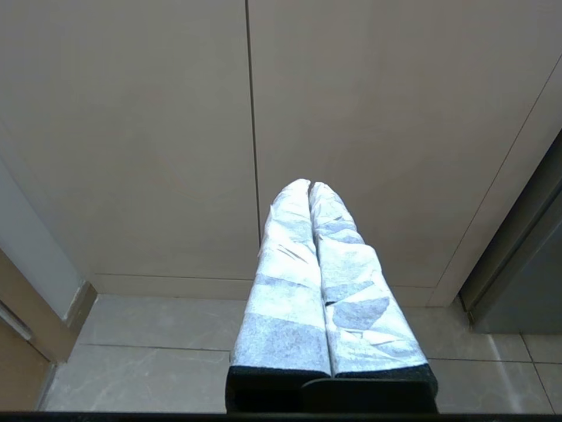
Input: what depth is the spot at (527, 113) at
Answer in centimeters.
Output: 63.2 cm
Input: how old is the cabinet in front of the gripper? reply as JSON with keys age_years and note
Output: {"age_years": null, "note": "can't tell the cabinet's age from a photo"}
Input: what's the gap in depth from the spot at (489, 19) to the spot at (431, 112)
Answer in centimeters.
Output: 10.9 cm
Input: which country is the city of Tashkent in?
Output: Uzbekistan
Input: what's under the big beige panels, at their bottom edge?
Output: The grey tiled floor is under the beige panels.
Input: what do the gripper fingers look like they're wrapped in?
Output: They look wrapped in a whitish, fabric-like tape.
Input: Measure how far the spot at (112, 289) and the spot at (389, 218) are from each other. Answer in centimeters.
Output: 77.6 cm
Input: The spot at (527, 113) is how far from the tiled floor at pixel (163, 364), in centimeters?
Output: 93.6 cm
